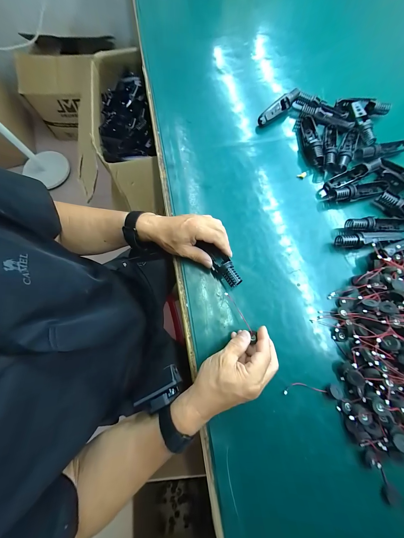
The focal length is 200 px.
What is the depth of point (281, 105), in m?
0.452
